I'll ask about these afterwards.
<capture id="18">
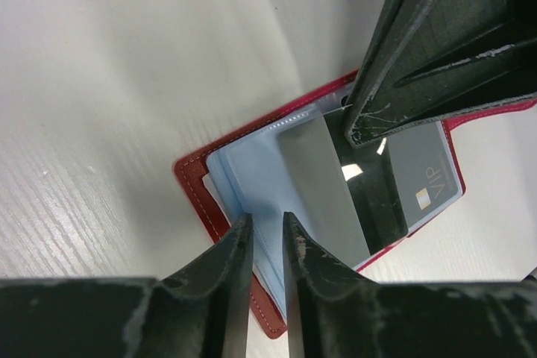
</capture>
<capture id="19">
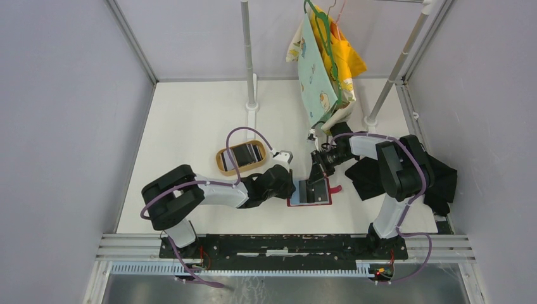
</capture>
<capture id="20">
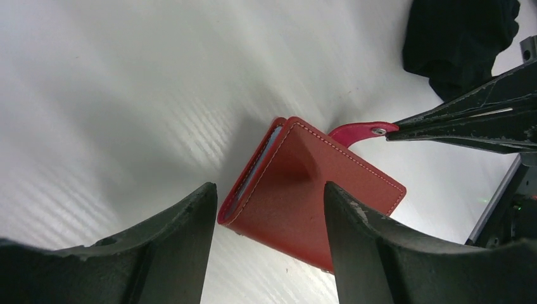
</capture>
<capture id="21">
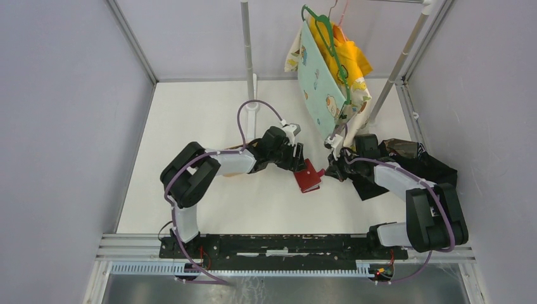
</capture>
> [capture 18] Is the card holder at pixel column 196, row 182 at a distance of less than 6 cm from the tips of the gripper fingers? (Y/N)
Y
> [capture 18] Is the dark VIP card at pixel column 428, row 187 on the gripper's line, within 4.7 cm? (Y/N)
N
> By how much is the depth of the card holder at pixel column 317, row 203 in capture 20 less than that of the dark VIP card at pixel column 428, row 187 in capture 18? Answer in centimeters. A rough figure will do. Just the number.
3
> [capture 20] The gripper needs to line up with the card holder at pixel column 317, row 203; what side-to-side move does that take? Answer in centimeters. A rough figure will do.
right by 3
